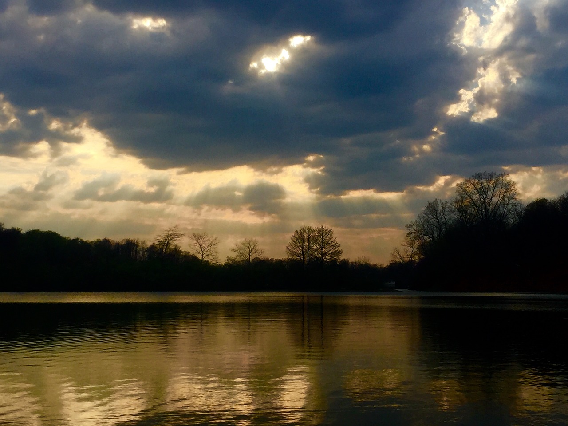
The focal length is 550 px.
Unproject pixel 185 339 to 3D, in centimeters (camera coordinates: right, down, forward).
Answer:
(-429, 551, 2395)

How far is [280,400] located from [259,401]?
473mm

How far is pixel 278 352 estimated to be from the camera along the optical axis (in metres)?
20.2

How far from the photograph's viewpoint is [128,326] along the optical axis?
30.0m

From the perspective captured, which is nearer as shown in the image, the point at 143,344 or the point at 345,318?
the point at 143,344

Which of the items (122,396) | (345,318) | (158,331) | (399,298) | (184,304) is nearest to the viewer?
(122,396)

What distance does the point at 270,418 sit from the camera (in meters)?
10.9

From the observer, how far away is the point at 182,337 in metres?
24.8

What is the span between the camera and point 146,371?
52.5 feet

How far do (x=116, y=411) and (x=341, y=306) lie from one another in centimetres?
4089

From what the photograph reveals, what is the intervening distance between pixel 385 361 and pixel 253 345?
6056mm

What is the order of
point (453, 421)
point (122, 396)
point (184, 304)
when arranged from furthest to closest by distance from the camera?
point (184, 304) > point (122, 396) > point (453, 421)

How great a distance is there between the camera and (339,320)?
34594 millimetres

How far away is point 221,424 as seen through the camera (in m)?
10.5

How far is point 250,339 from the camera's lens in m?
24.1

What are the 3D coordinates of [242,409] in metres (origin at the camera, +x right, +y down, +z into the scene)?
(-0.88, 4.18, 11.67)

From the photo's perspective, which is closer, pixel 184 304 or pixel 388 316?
pixel 388 316

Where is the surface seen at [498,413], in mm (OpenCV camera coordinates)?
(4449, 4164, 11375)

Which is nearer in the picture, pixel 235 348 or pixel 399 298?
pixel 235 348

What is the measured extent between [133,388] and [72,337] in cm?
1211

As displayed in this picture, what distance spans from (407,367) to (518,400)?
15.4ft

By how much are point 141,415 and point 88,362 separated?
737cm

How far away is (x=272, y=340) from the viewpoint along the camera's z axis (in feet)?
77.6
